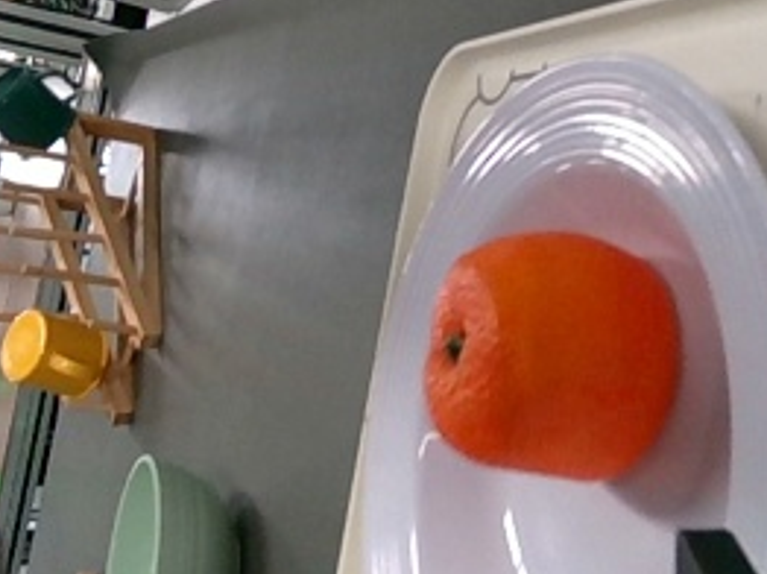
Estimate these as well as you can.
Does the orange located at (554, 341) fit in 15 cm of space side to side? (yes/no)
yes
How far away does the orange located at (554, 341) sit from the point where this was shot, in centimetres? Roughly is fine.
Its depth is about 29 cm.
